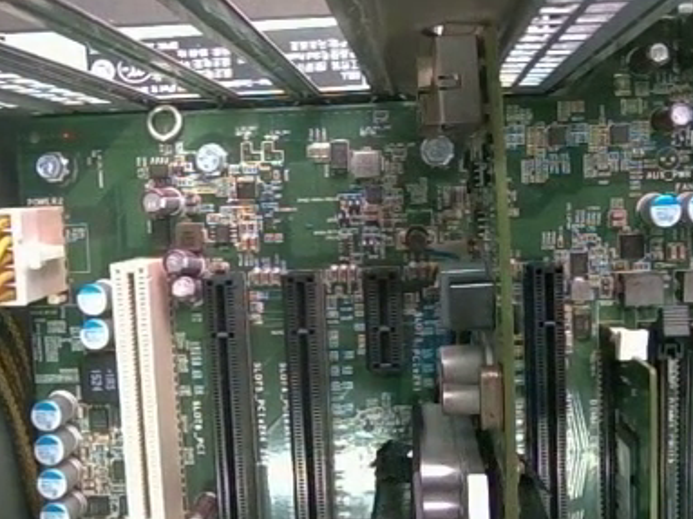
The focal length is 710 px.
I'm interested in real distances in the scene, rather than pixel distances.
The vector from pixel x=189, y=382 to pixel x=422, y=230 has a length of 0.073 m.
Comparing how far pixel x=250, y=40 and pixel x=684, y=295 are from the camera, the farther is pixel x=684, y=295.
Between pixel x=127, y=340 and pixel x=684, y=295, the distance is 0.140 m.
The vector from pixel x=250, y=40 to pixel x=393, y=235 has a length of 0.078 m.
